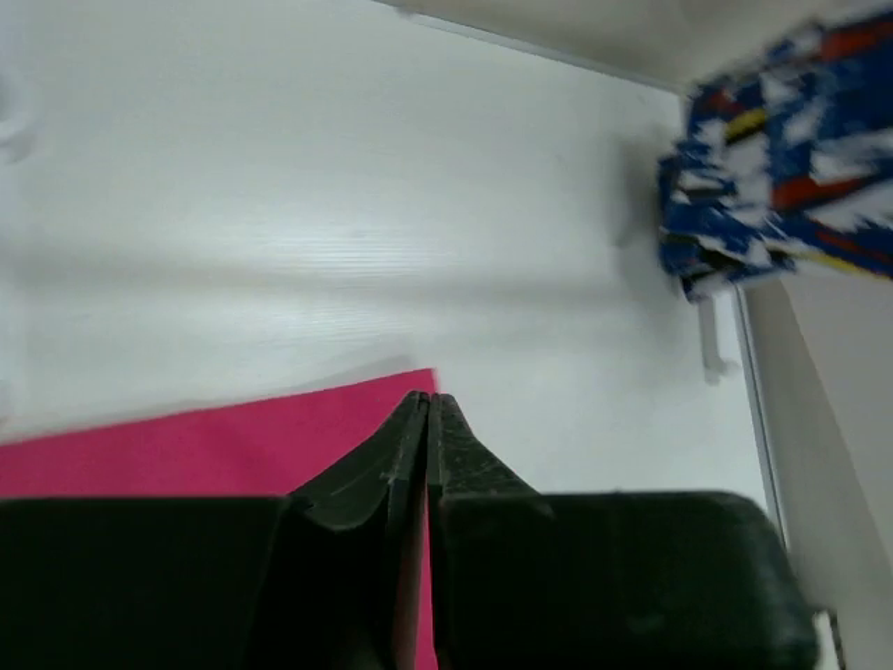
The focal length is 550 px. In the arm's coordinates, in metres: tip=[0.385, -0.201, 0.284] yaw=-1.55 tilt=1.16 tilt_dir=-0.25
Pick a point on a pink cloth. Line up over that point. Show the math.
Pink cloth: pixel (261, 447)
Where the gripper would land: (243, 431)
Gap right in the picture ≈ 0.013 m
Gap up in the picture ≈ -0.010 m
Picture right, in the arm's axes = (cos(yaw), sin(yaw)) = (cos(-1.55), sin(-1.55)) = (0.021, -1.000)
Picture up, in the arm's axes = (-sin(yaw), cos(yaw)) = (1.000, 0.021)
Move = gap right × picture right + gap up × picture up = 0.013 × (0.021, -1.000) + (-0.010) × (1.000, 0.021) = (-0.010, -0.013) m
Goal = tip + move = (0.385, -0.201) + (-0.010, -0.013) = (0.375, -0.214) m
Distance to move = √((-0.010)² + (-0.013)²) = 0.016 m
Lined up to begin with (within 0.02 m)? 0.016 < 0.02, so yes
